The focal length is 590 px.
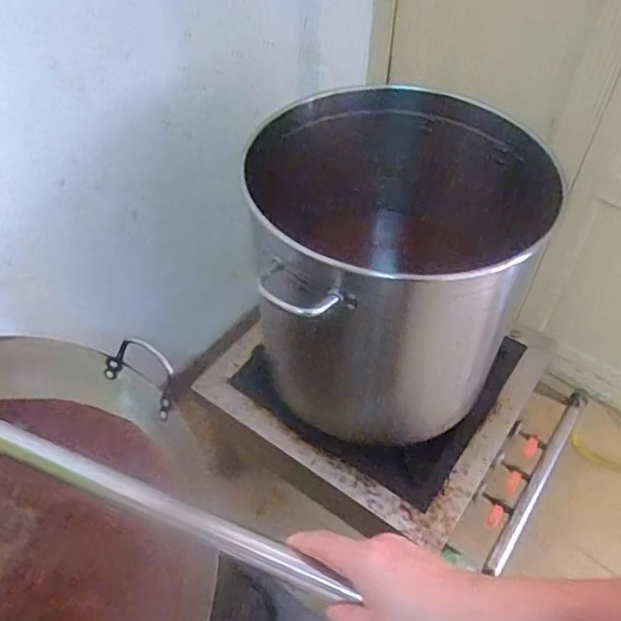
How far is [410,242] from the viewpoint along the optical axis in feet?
4.10

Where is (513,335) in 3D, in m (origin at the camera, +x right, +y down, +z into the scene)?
(0.418, 0.051, 1.213)

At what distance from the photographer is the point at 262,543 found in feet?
1.41

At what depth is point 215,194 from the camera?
1263 millimetres

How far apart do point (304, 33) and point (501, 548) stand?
99.8cm

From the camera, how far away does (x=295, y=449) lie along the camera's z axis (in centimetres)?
107.6

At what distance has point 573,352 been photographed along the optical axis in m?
1.46

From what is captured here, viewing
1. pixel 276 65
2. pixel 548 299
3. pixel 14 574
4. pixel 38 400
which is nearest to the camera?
pixel 14 574

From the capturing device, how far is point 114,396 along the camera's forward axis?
29.34 inches

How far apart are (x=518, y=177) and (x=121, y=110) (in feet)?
2.33

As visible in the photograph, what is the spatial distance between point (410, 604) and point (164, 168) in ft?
3.35

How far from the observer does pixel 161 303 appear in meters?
1.35

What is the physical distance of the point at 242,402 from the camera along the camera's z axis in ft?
3.77

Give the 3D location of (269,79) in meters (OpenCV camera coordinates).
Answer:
(-0.087, -0.490, 1.250)

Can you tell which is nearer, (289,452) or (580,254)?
(289,452)

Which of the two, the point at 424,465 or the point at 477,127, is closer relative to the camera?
the point at 477,127

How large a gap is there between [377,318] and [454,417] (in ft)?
0.78

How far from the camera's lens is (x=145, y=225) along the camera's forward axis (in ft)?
3.99

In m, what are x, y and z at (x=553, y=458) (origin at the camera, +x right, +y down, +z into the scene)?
(0.479, 0.291, 1.163)

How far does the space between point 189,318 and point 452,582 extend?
1101 millimetres

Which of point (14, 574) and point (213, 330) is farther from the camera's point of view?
point (213, 330)

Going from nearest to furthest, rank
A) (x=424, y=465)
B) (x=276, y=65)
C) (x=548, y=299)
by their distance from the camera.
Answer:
(x=424, y=465) → (x=276, y=65) → (x=548, y=299)

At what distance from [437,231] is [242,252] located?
17.54 inches
